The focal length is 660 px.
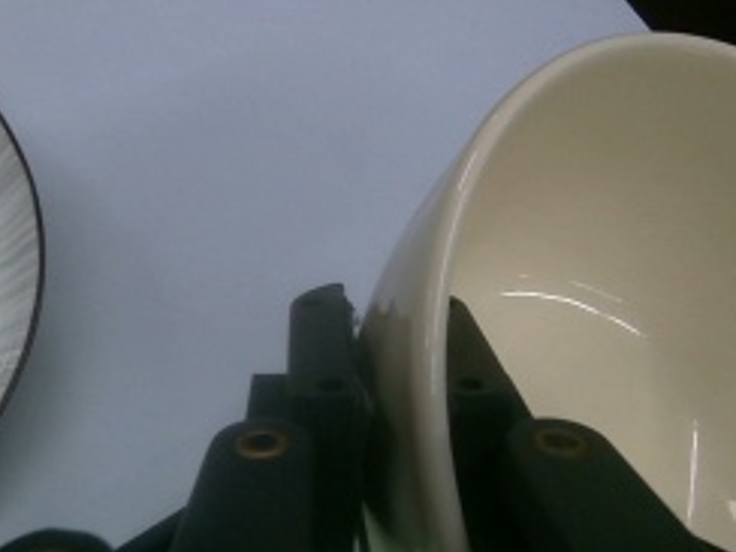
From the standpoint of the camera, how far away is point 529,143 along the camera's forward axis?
113mm

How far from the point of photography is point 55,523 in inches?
6.28

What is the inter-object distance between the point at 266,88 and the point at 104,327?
12.2 centimetres

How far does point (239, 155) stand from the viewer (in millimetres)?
240

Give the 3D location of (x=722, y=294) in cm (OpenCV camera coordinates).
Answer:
(6.9, 0.4, 13.5)

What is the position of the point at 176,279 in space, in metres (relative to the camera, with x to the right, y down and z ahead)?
(-0.062, 0.001, 0.206)

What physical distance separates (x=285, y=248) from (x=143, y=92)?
0.077 metres

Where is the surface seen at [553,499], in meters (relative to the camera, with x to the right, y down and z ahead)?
(0.016, 0.019, 0.057)

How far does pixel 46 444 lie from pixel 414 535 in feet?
0.439

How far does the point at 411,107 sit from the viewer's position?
297mm

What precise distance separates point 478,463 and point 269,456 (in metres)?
0.023

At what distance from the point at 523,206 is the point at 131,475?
0.125 metres

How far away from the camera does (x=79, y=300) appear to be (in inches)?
7.39

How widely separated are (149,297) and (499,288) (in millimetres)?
111

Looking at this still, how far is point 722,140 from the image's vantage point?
0.114 meters

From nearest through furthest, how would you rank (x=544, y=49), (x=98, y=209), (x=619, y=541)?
1. (x=619, y=541)
2. (x=98, y=209)
3. (x=544, y=49)

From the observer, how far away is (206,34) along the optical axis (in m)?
0.259

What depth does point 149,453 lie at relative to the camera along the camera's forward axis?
178mm

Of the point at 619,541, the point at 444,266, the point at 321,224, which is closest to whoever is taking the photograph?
the point at 619,541

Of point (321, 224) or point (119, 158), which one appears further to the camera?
point (321, 224)

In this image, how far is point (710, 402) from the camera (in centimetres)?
14.0

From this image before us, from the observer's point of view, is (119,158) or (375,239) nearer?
(119,158)

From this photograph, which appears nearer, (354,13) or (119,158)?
(119,158)
